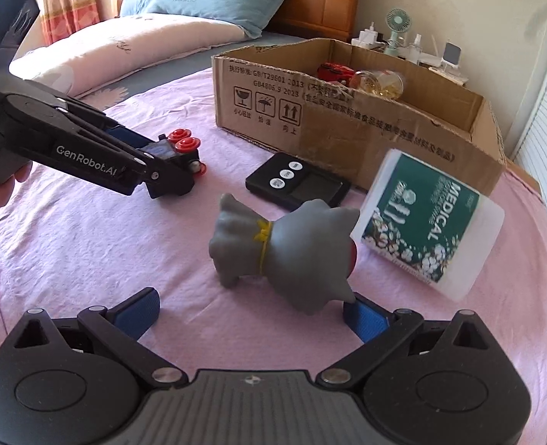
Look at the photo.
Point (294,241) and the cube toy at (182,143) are 125 mm apart.
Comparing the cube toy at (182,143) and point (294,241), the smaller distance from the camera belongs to point (294,241).
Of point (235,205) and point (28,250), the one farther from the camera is point (28,250).
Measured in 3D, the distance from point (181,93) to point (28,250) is 278 mm.
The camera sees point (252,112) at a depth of 239 mm.
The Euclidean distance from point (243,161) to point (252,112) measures 46 mm.
